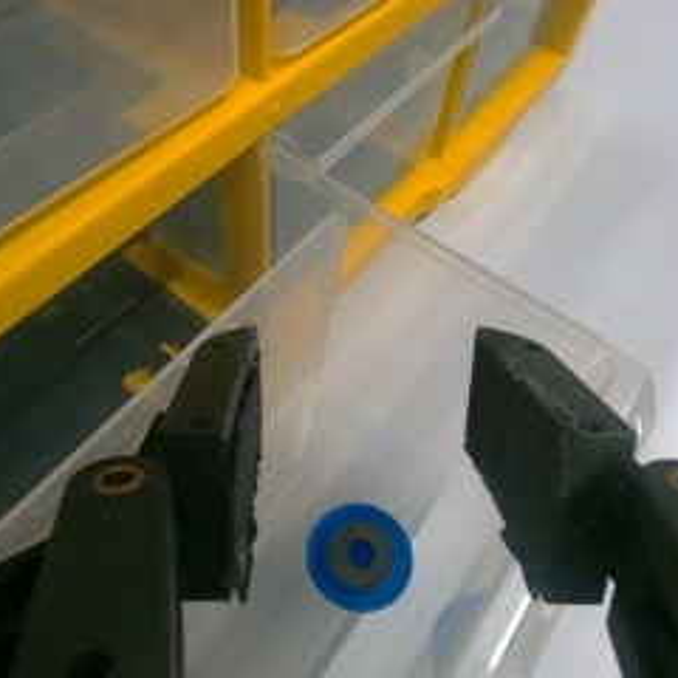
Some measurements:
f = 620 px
Along the camera's viewing axis, the blue round washer is 0.165 m out.
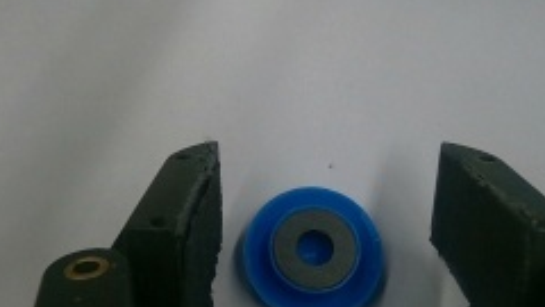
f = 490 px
Along the camera's viewing axis, the blue round washer is 0.102 m out.
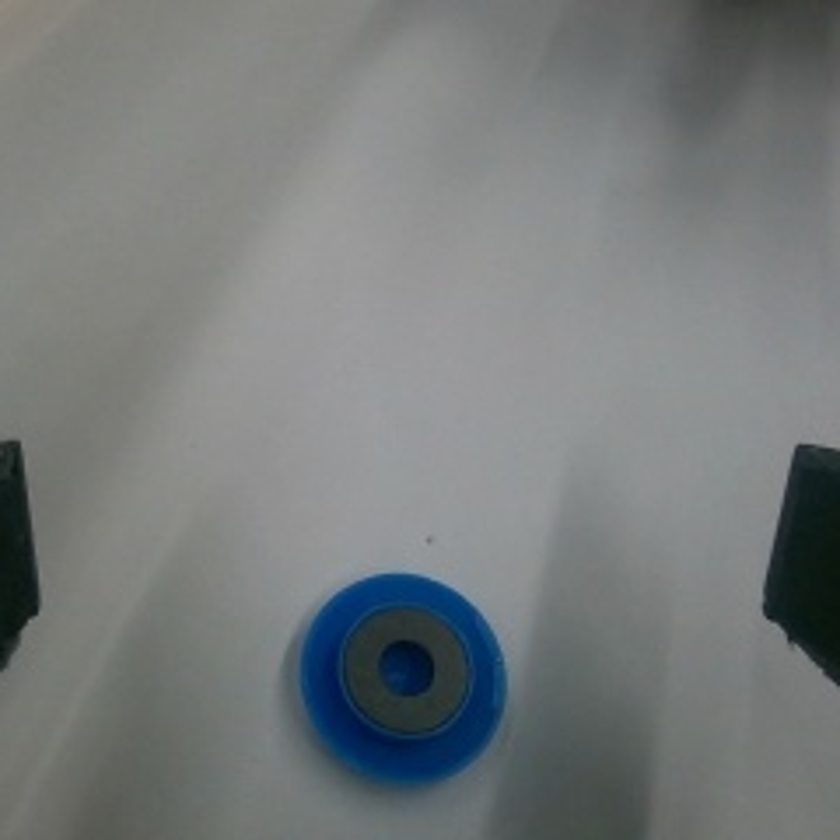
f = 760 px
Along the camera's viewing axis, the blue round washer is 0.103 m out.
